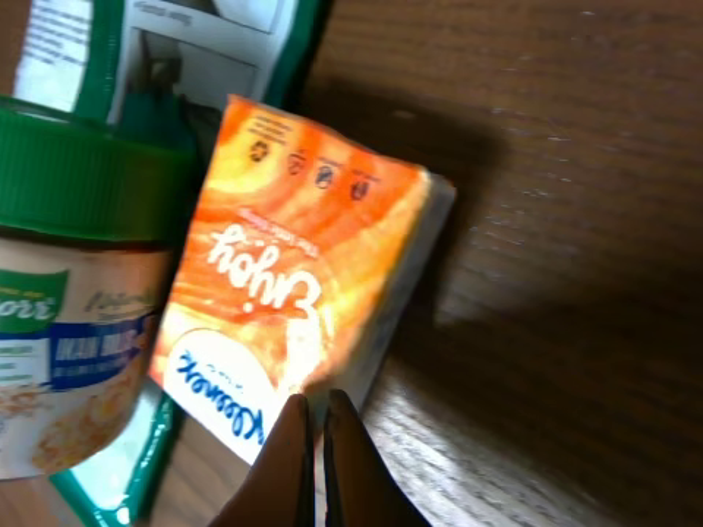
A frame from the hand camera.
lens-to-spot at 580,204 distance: 9.9 cm
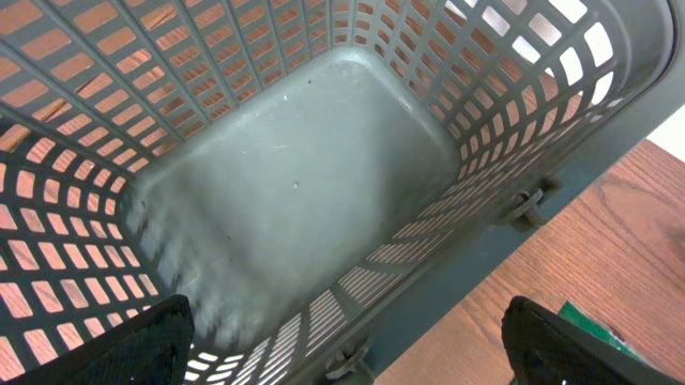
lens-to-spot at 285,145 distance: 41.1 cm
